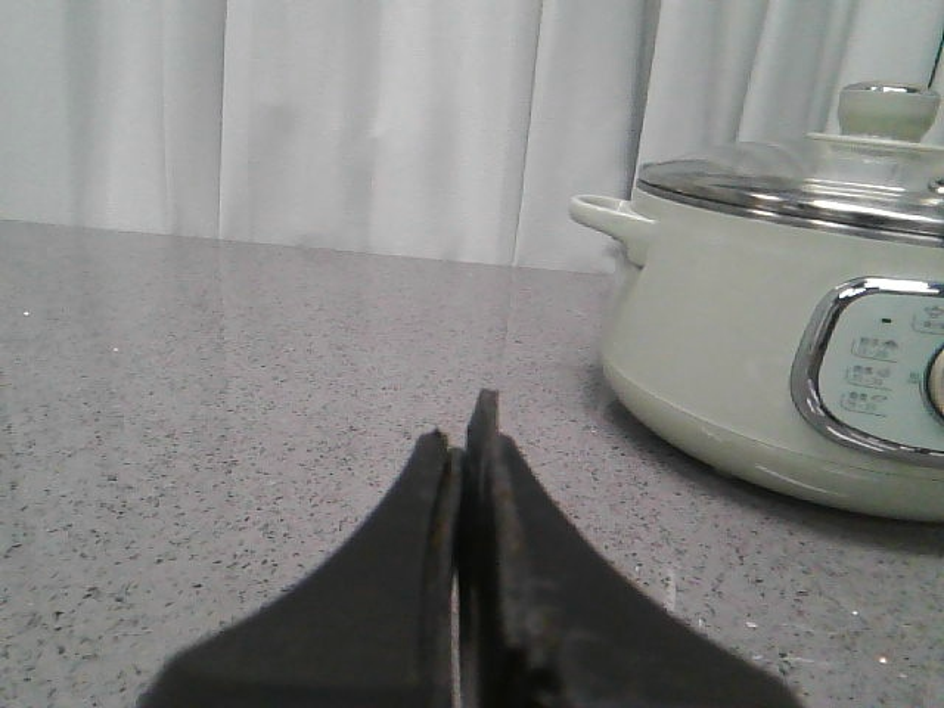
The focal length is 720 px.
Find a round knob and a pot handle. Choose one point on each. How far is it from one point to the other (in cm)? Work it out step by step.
Round knob: pixel (900, 111), depth: about 36.0 cm
Pot handle: pixel (608, 214), depth: about 36.8 cm
Difference in the image plane: about 15.0 cm
Depth difference = 36.8 - 36.0 = 0.8 cm
Distance = sqrt(difference in the image plane^2 + depth difference^2) = sqrt(15.0^2 + 0.8^2) = 15.0 cm
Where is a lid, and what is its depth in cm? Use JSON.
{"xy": [863, 161], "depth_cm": 35.5}
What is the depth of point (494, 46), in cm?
71.2
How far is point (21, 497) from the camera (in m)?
0.292
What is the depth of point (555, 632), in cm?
6.4
